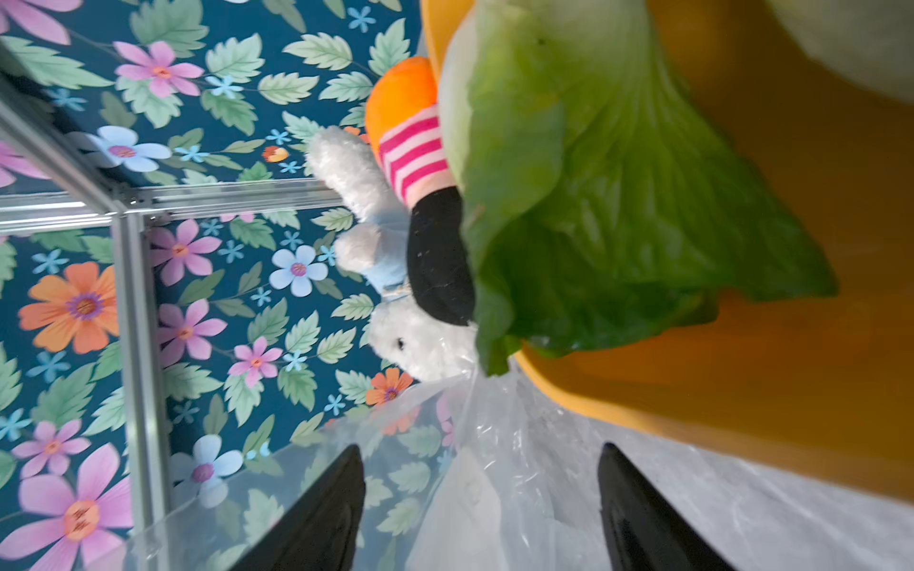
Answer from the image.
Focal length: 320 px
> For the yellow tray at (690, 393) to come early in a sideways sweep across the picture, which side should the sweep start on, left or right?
right
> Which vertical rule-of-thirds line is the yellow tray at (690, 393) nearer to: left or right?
right
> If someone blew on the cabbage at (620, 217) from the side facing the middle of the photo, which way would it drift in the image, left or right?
right
